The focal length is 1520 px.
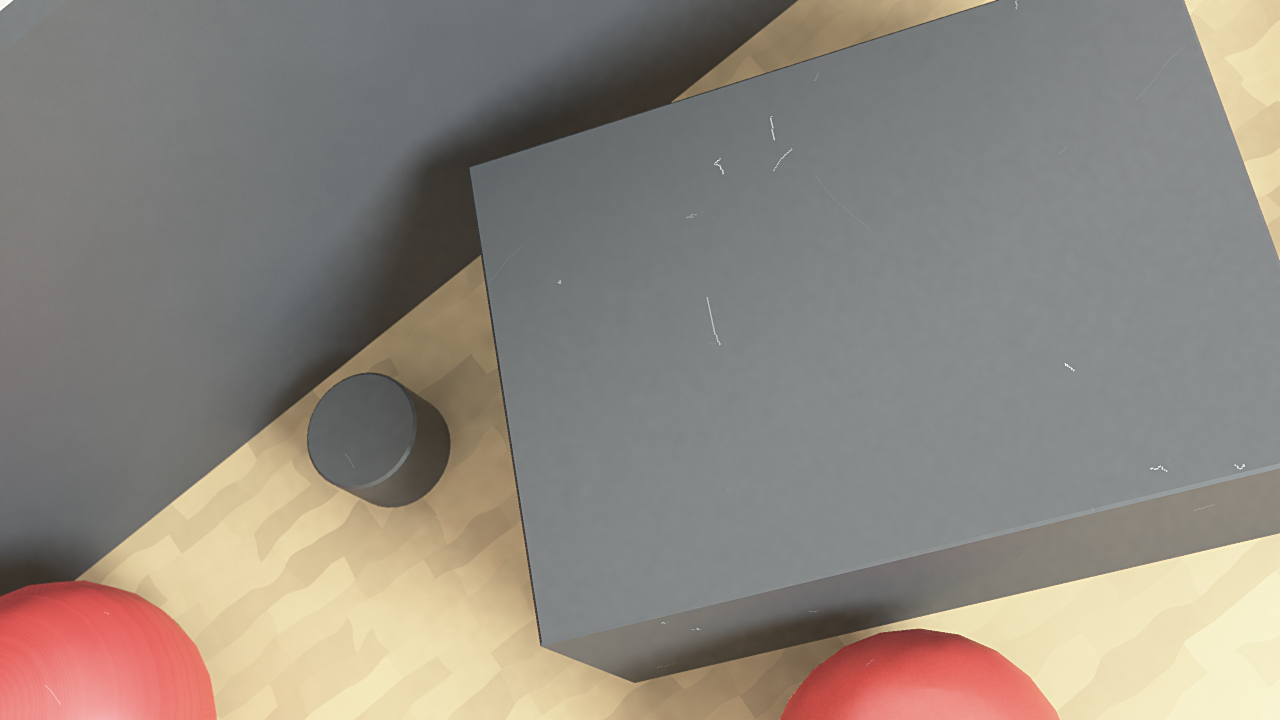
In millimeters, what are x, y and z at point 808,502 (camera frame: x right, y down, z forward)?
(36, 30, 325)

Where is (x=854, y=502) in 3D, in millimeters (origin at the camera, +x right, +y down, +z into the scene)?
(45, 30, 322)

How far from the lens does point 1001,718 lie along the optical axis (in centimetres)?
31.6

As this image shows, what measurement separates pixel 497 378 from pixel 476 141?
0.070 metres

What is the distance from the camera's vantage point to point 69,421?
39.9 cm

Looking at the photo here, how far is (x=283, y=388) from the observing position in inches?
17.51

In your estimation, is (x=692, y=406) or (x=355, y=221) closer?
(x=692, y=406)

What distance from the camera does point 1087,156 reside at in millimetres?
331

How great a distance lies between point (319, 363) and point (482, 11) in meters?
0.127

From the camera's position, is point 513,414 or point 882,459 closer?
point 882,459

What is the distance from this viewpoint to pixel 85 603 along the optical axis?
0.390m

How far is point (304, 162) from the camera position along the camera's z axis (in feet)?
1.231

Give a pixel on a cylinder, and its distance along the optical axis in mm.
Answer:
(378, 440), 415 mm

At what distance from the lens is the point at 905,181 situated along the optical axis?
1.119ft

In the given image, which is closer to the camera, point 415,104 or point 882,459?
point 882,459

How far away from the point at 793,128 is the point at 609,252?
0.169ft

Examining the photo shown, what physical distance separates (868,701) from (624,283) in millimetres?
109

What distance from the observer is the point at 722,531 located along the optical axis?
0.328m
